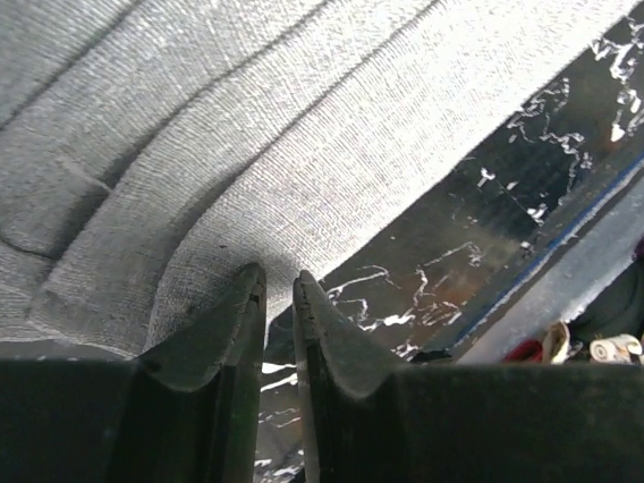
The TCP must translate sideways to align with the soft light-grey woven cloth near (125, 115), by 3.0 cm to the left.
